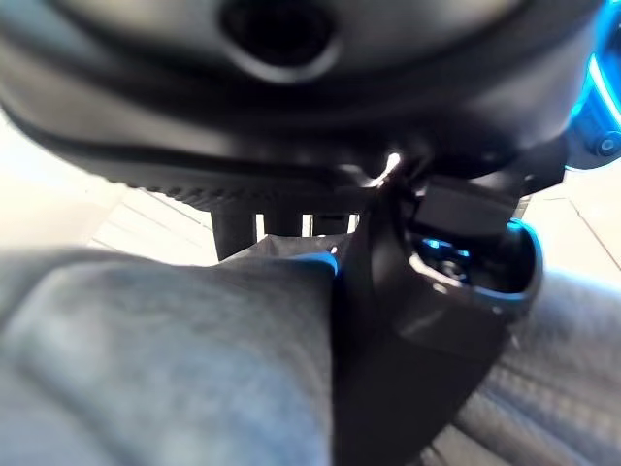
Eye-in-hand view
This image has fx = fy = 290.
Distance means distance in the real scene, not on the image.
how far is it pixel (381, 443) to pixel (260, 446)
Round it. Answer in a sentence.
In the real scene, pixel (381, 443) and pixel (260, 446) are separated by 0.04 metres, point to point.
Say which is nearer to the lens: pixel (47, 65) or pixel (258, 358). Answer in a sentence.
Of pixel (47, 65) and pixel (258, 358), the lower depth value goes to pixel (47, 65).
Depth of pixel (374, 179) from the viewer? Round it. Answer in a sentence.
The camera sees pixel (374, 179) at a depth of 0.07 metres.
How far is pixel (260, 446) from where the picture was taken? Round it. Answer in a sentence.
Judging by eye, pixel (260, 446) is 0.06 metres from the camera.
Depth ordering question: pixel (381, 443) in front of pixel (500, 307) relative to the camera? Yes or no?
no
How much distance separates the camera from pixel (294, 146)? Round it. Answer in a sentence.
Relative to the camera, pixel (294, 146) sits at a depth of 0.06 metres.
